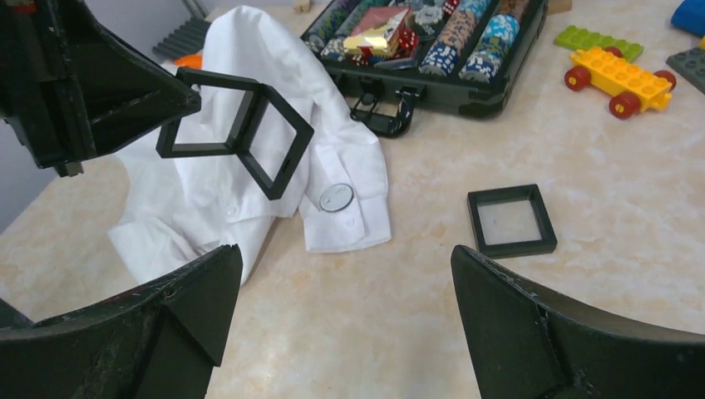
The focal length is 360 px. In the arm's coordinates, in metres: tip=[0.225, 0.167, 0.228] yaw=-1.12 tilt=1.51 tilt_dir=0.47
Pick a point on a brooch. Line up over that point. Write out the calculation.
Brooch: at (337, 198)
Spot straight below the gripper: (412, 367)
Offset right in the picture ≈ -0.069 m
Offset up in the picture ≈ 0.190 m
Picture right, in the arm's axes = (cos(yaw), sin(yaw)) = (cos(-1.12), sin(-1.12)) = (0.436, -0.900)
Picture up, in the arm's axes = (-sin(yaw), cos(yaw)) = (0.900, 0.436)
Move = offset right × picture right + offset up × picture up = -0.069 × (0.436, -0.900) + 0.190 × (0.900, 0.436) = (0.141, 0.145) m
Goal = tip + move = (0.225, 0.167) + (0.141, 0.145) = (0.366, 0.312) m
Length of the move = √(0.141² + 0.145²) = 0.202 m
Lined up to begin with (within 0.02 m)? 0.202 ≥ 0.02, so no
